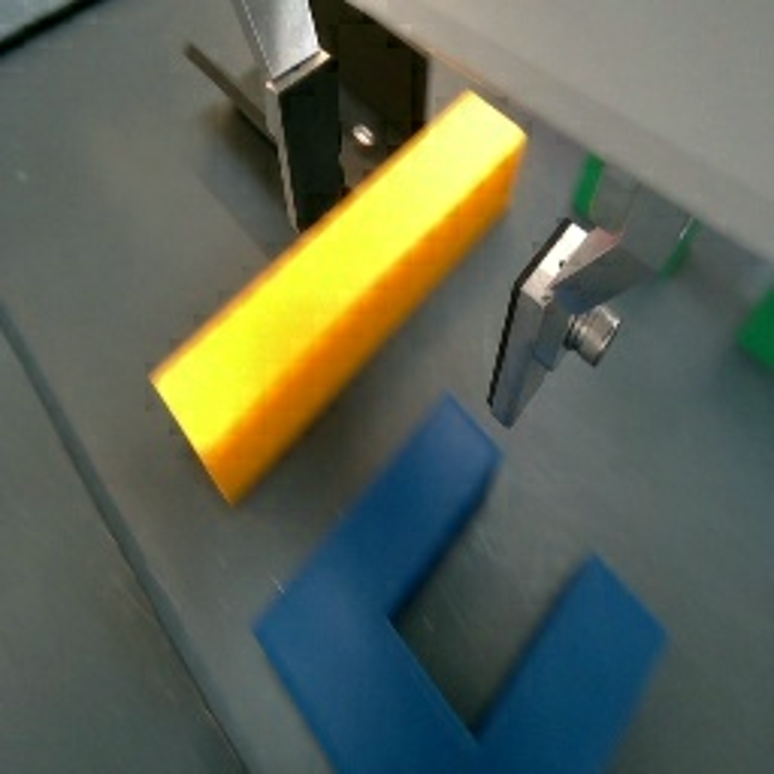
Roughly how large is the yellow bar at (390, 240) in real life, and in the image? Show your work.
Real span: about 19.6 cm
Edge pixels: (190, 441), (509, 122)
Span in the image = sqrt((509 - 190)^2 + (441 - 122)^2) = 451 px
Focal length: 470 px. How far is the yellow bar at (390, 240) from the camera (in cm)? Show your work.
Distance from the camera = focal length * real span / span in the image = 470 * 19.6 / 451 = 20.4 cm
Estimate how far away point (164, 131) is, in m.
0.304
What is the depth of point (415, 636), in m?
0.185
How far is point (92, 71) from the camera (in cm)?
33.1
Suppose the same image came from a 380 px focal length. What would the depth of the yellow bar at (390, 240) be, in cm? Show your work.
Distance from the camera = focal length * real span / span in the image = 380 * 19.6 / 451 = 16.5 cm
